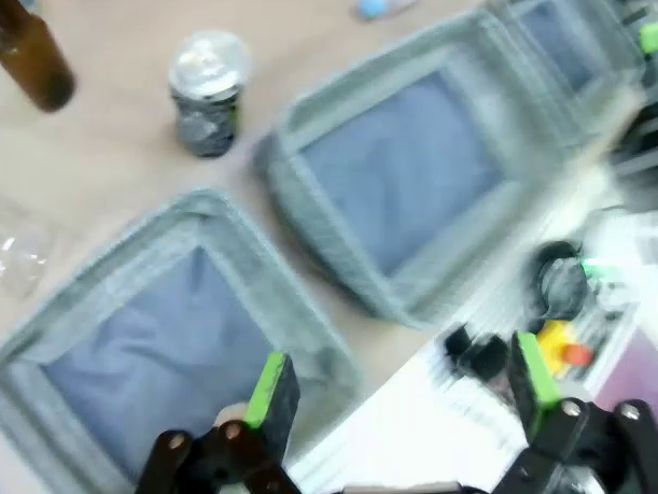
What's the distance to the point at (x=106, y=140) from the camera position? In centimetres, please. about 33.9 cm
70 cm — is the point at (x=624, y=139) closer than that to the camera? no
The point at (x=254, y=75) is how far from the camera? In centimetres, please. about 38.7 cm
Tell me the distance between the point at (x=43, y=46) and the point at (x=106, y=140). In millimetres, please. about 122 mm
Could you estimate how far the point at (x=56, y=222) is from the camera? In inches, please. about 12.5 in
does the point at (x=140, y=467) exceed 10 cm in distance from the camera yes
